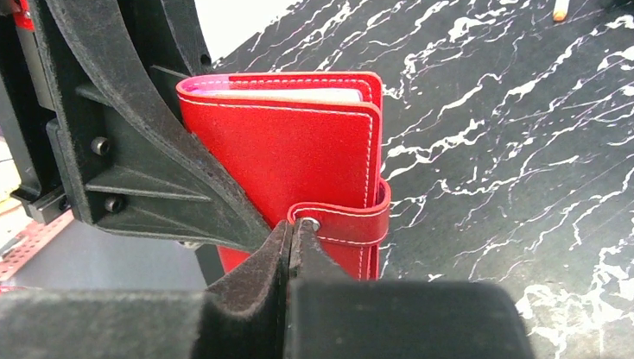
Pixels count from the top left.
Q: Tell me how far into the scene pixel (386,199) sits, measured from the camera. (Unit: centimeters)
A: 14
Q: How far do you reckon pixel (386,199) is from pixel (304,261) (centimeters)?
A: 5
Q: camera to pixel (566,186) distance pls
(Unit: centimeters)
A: 39
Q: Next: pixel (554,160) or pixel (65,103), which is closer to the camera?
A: pixel (65,103)
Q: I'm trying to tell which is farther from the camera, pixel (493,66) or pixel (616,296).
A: pixel (493,66)
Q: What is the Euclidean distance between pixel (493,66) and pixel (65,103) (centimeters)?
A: 47
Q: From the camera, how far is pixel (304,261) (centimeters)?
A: 10
